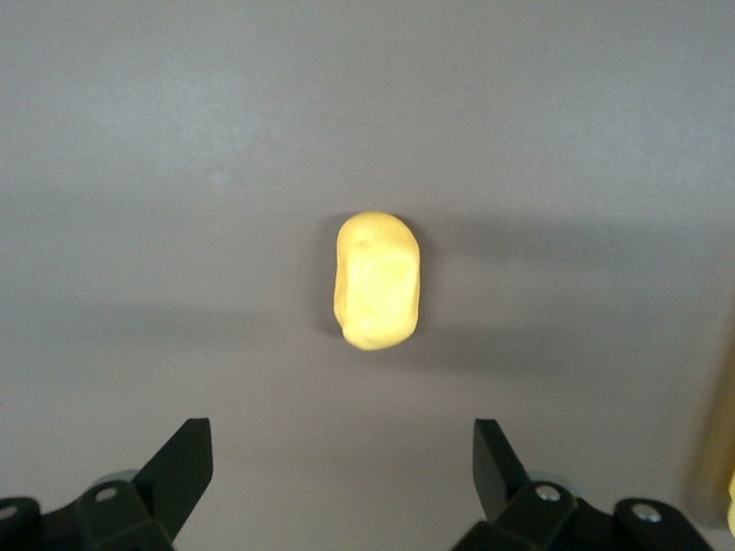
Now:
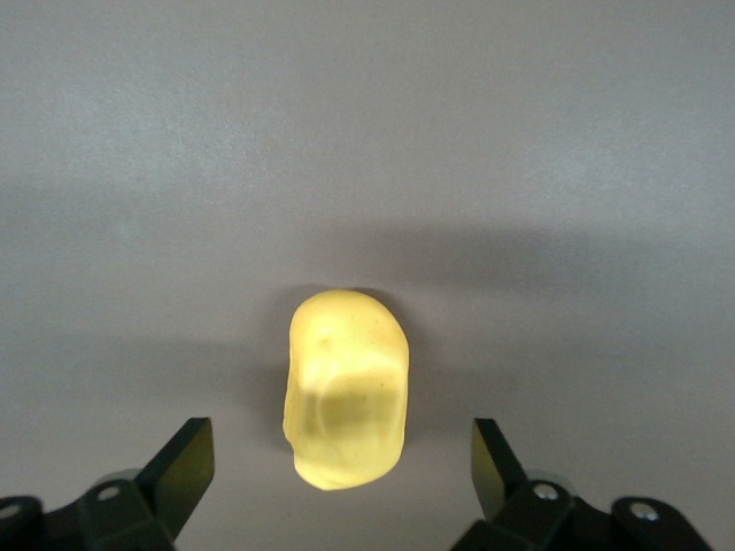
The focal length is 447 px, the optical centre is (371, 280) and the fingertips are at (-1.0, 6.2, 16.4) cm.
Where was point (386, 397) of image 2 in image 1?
[405, 282]
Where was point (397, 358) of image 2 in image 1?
[411, 254]
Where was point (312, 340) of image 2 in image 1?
[354, 242]
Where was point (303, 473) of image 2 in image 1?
[348, 335]
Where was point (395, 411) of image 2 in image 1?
[411, 293]
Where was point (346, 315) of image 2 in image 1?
[376, 225]
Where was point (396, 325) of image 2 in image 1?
[411, 233]
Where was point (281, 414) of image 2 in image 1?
[332, 302]
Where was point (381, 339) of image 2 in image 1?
[400, 240]
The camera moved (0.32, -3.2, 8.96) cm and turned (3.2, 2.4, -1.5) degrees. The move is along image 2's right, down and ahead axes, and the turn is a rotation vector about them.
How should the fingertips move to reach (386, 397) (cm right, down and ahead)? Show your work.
Same point in image 1: (405, 282)
Lens distortion: small
Without the rotation = (405, 282) rotated by (-3.2, -2.4, 1.5) degrees = (386, 308)
Parallax in y = 308 - 397 = -89 px
Pixels from centre = 308 - 280 = 28 px
Depth = (focal length * move down - pixels from centre * move ahead) / parallax = (447 * (-3.2) - 28 * 8.96) / (-89) = (-1430.4 - 250.88) / (-89) = -1681.28 / (-89) = 18.9 cm
Right of the camera = (x - centre x) * depth / focal length = (386 - 371) * 18.9 / 447 = 0.6 cm
Down from the camera = (y - centre y) * depth / focal length = (397 - 280) * 18.9 / 447 = 4.9 cm
From the fingertips = (right, down, depth) - fingertips = (0.6, 4.9, 18.9) - (-1.0, 6.2, 16.4) = (1.6, -1.3, 2.5) cm
If I closed now, would that point be between the fingertips? no
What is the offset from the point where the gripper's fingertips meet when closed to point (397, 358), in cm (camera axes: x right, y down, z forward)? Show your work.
Same point in image 1: (411, 254)
Lens distortion: small
Without the rotation = (411, 254) rotated by (-3.2, -2.4, 1.5) degrees = (392, 280)
Parallax in y = 280 - 358 = -78 px
Pixels from centre = 280 - 280 = 0 px
Depth = (focal length * move down - pixels from centre * move ahead) / parallax = (447 * (-3.2) - 0 * 8.96) / (-78) = (-1430.4 - 0) / (-78) = -1430.4 / (-78) = 18.3 cm
Right of the camera = (x - centre x) * depth / focal length = (397 - 371) * 18.3 / 447 = 1.1 cm
Down from the camera = (y - centre y) * depth / focal length = (358 - 280) * 18.3 / 447 = 3.2 cm
From the fingertips = (right, down, depth) - fingertips = (1.1, 3.2, 18.3) - (-1.0, 6.2, 16.4) = (2.1, -3.0, 1.9) cm
If I closed now, would that point be between the fingertips? no
